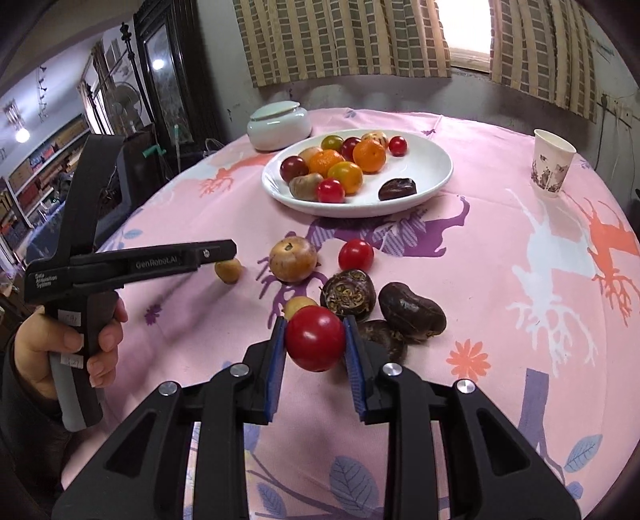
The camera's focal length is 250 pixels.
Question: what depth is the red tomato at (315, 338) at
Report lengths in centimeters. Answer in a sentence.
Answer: The red tomato at (315, 338) has a depth from the camera of 10.1 centimeters.

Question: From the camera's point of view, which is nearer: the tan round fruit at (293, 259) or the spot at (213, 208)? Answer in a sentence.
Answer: Comparing the tan round fruit at (293, 259) and the spot at (213, 208), the smaller distance from the camera belongs to the tan round fruit at (293, 259).

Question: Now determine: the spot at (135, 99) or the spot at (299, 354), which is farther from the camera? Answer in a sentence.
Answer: Ranking the spot at (135, 99) and the spot at (299, 354) by depth, the farther comes out as the spot at (135, 99).

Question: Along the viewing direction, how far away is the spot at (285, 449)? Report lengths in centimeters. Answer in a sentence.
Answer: The z-distance from the camera to the spot at (285, 449) is 12.0 centimeters.

